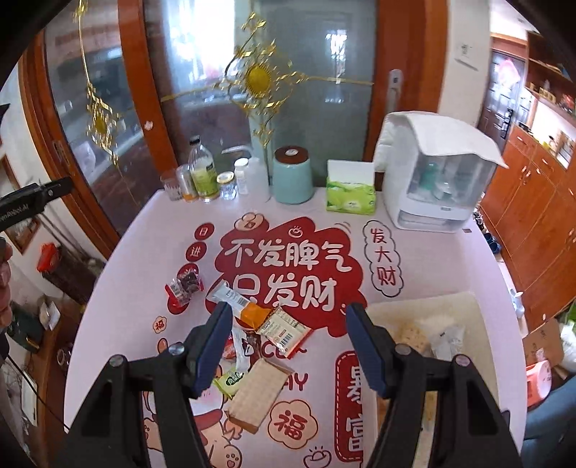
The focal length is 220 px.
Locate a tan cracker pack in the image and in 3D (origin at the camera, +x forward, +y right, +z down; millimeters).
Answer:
[257, 394], at (288, -48, 232)

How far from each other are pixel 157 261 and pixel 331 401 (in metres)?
0.495

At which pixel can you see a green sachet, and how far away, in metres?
[229,382], 0.301 metres

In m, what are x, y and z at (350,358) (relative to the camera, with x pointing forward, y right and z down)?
(0.336, 0.107, 0.192)

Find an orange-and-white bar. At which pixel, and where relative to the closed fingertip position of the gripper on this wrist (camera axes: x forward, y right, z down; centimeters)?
(239,304), offset (26.2, -9.1, 7.0)

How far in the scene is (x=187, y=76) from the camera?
41.6 cm

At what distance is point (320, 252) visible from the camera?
487 mm

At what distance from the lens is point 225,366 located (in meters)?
0.332

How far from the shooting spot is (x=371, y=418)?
0.716 feet

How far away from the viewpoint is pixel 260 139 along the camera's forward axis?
570mm

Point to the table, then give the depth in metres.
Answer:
(425, 259), 0.460 metres

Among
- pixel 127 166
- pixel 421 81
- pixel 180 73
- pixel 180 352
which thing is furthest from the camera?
pixel 127 166

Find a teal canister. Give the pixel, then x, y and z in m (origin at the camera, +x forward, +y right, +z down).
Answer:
(292, 176), at (0.526, 0.010, -0.175)

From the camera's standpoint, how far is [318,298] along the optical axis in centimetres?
41.6

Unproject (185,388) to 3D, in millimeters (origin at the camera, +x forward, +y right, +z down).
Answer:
(60, -37, 50)

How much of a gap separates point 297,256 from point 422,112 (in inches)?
16.78

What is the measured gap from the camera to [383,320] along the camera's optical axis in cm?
34.9

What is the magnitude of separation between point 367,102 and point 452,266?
47.5 cm

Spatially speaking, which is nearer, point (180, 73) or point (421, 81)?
point (421, 81)

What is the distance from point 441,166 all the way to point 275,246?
42.9cm

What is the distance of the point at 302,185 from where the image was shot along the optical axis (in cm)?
55.2

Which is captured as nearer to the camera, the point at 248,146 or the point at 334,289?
the point at 334,289

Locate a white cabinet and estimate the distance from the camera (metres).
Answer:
[436, 176], 0.399 metres
